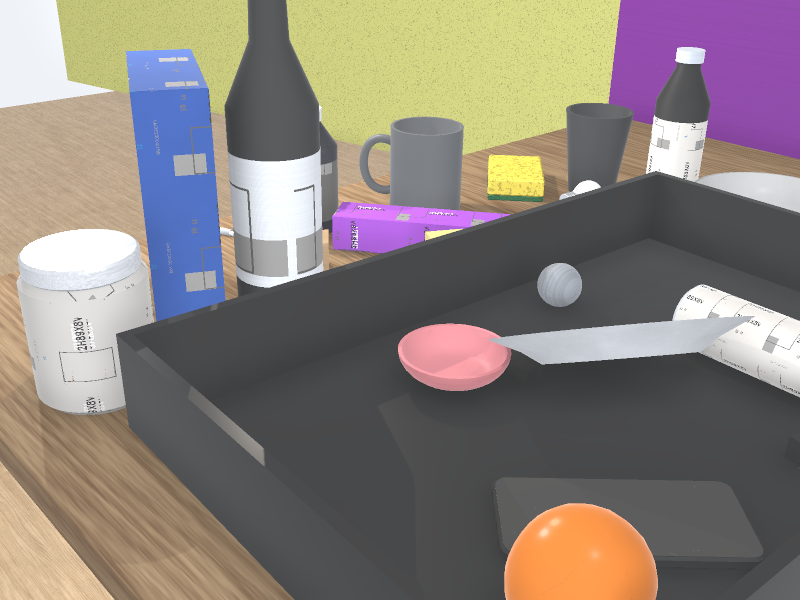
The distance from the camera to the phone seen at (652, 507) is 54.2 centimetres.
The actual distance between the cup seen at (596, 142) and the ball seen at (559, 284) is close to 33.2 centimetres.
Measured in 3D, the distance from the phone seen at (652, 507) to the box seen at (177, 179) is 40.7 centimetres.
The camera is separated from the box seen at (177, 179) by 66.7 centimetres.
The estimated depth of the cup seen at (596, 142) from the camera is 105.3 centimetres.
